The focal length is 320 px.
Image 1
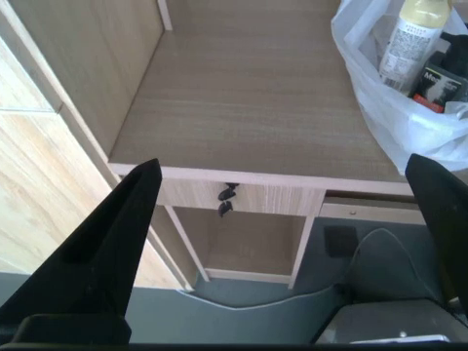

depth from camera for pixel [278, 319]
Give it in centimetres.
~100.1 cm
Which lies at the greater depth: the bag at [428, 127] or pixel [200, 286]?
pixel [200, 286]
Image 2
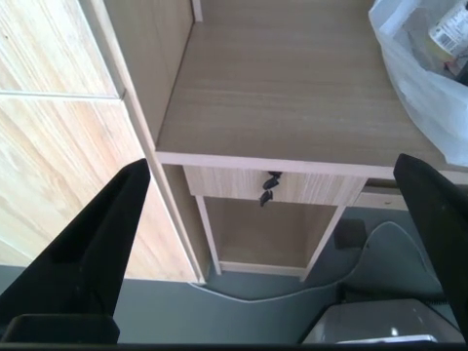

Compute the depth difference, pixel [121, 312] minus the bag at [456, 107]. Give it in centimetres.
~65.1 cm
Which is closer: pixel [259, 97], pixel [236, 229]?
pixel [259, 97]
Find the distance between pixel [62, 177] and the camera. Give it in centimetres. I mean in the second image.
~51.7 cm
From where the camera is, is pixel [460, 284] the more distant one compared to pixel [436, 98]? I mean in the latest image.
no
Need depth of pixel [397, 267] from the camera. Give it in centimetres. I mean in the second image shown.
~107.0 cm
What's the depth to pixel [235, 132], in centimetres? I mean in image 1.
~48.9 cm
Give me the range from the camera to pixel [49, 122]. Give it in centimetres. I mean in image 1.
~38.7 cm
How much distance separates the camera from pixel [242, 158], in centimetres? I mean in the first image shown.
~46.1 cm
